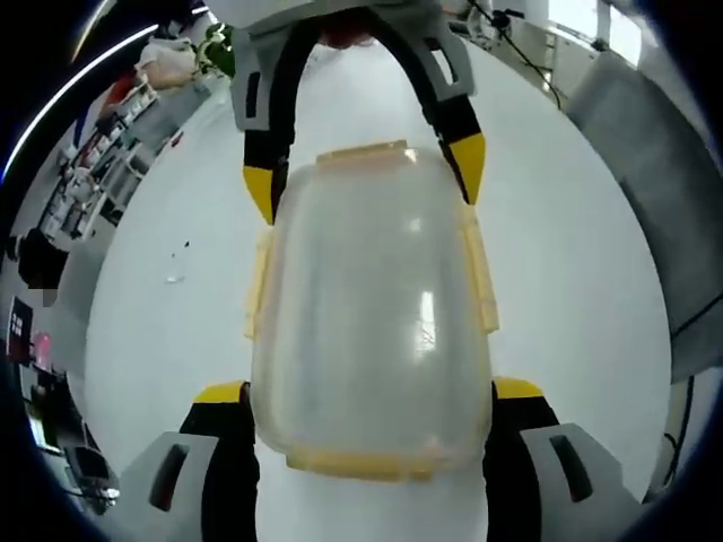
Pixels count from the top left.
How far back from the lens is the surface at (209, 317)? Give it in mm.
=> 205 mm or so.
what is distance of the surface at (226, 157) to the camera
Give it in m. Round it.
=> The surface at (226, 157) sits about 0.34 m away.
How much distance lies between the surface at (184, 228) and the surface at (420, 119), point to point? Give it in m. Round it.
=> They're about 0.37 m apart.
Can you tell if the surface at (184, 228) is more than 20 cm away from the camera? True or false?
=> True.
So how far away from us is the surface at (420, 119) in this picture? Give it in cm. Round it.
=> That's 26 cm.
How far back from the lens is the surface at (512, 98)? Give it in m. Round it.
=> Around 0.26 m.
